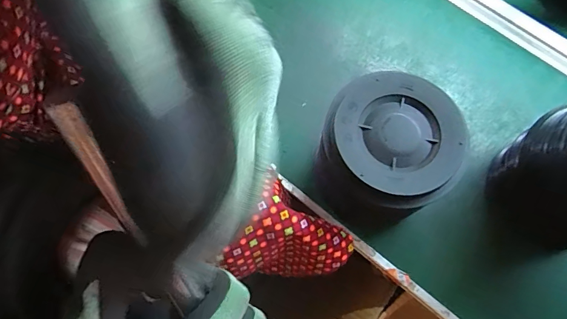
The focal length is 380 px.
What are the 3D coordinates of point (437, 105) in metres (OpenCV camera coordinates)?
(0.132, -0.046, 0.323)

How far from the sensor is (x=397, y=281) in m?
0.40

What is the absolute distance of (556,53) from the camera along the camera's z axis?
1.563 feet

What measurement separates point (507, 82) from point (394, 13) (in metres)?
0.17

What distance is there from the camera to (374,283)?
2.053 ft

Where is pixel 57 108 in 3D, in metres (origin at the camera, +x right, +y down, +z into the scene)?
(-0.079, -0.018, 0.133)

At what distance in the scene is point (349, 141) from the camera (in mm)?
315

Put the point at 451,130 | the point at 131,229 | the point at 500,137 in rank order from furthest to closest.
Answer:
the point at 500,137
the point at 451,130
the point at 131,229

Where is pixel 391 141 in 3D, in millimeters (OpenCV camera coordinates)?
(91, -15, 320)

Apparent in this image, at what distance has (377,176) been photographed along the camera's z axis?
30.6 cm

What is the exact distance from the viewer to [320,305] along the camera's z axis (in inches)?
25.23

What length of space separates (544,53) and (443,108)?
0.880 ft

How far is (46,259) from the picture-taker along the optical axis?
0.20 m

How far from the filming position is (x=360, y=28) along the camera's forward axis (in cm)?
49.3

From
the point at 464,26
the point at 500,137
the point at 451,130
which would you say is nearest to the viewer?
the point at 451,130

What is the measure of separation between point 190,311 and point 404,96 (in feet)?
0.80

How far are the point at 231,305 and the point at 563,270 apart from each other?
1.257 ft

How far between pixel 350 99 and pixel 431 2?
27.8cm

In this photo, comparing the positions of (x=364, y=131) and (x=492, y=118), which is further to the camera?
(x=492, y=118)

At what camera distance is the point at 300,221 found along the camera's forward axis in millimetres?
335

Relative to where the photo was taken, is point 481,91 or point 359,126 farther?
point 481,91

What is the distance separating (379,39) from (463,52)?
0.351ft

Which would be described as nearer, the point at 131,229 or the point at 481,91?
the point at 131,229
